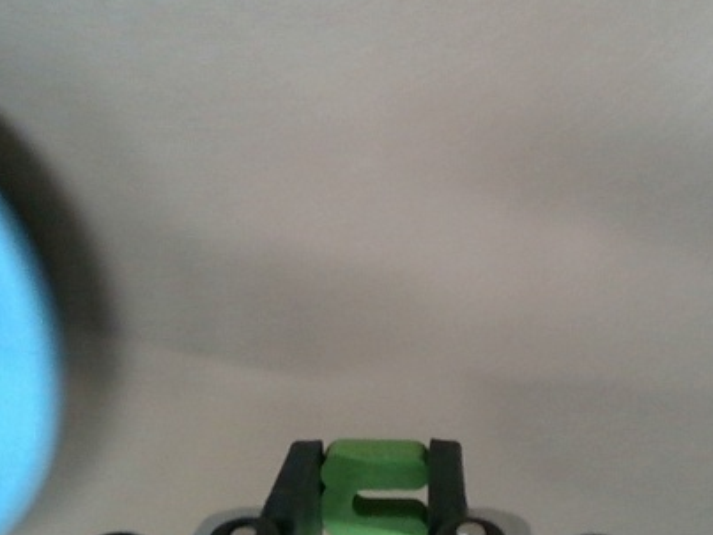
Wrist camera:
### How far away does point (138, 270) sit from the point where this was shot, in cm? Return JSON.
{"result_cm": 23.6}

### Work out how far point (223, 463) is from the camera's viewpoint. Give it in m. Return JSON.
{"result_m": 0.254}

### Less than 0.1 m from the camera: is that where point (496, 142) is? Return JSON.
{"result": false}

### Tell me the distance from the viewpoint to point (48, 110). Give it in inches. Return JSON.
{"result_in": 8.8}

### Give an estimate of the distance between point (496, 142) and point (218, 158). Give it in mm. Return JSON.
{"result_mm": 87}

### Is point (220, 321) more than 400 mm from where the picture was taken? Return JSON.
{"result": false}

